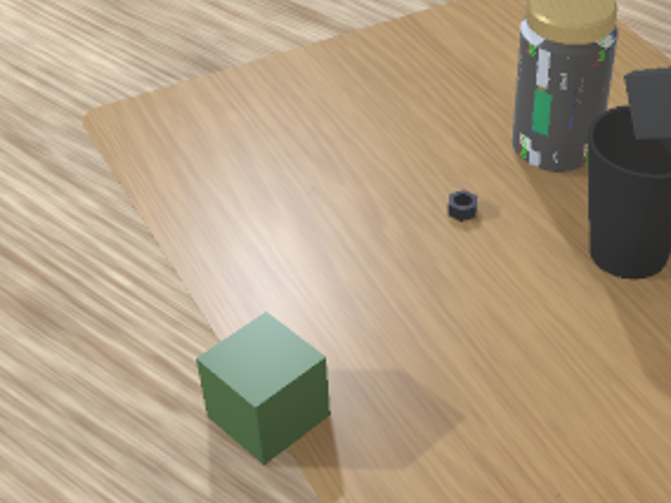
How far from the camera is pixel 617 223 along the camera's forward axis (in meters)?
0.676

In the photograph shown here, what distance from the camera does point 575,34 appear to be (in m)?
0.712

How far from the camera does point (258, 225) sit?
762 millimetres

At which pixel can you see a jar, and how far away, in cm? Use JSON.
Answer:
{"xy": [563, 72], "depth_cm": 72.9}

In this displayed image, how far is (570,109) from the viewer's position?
0.748 metres

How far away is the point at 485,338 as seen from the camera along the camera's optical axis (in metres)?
0.676

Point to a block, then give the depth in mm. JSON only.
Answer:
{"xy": [265, 386], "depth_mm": 593}

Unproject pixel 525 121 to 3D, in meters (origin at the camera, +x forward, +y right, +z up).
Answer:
(0.772, 0.131, 0.089)

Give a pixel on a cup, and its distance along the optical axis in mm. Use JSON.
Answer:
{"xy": [639, 201], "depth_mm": 655}

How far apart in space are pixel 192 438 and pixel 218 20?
43.9cm

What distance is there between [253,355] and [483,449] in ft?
0.444

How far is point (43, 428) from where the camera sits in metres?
0.644

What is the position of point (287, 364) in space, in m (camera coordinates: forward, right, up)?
(0.603, -0.025, -0.060)

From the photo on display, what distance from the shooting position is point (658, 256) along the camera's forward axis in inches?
27.32

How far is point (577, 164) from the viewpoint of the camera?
781 mm
